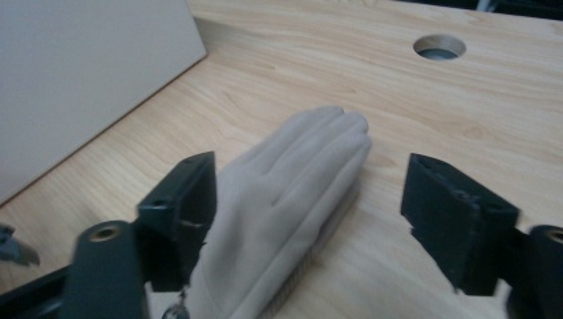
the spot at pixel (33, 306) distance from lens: 6 centimetres.
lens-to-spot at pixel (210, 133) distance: 27 centimetres.
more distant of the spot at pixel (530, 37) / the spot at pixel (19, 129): The spot at pixel (530, 37).
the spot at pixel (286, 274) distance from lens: 17 centimetres.
